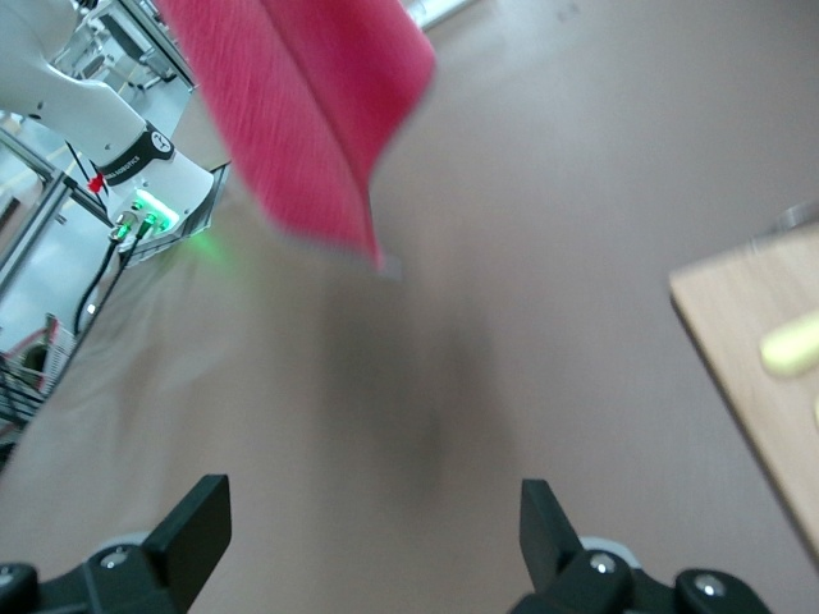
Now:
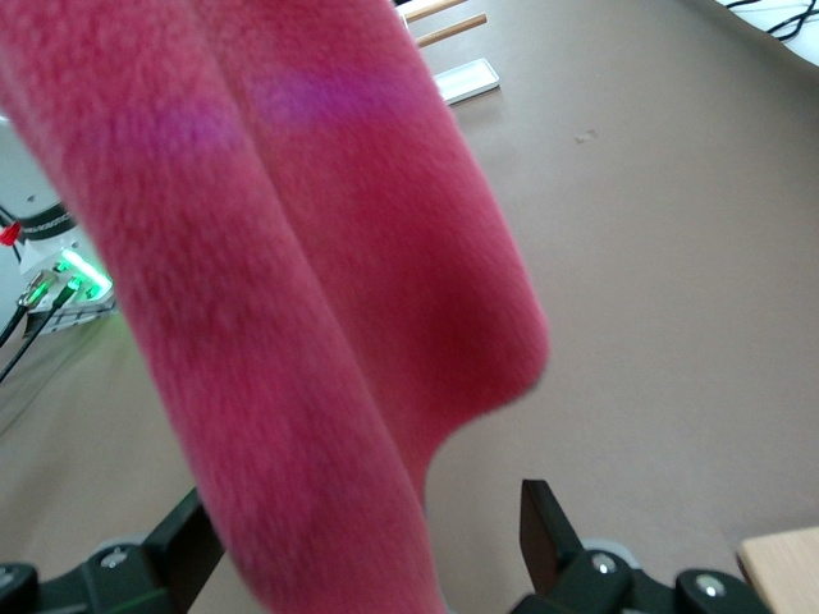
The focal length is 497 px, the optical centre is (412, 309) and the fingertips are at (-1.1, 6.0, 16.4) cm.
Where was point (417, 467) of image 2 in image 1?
[363, 177]
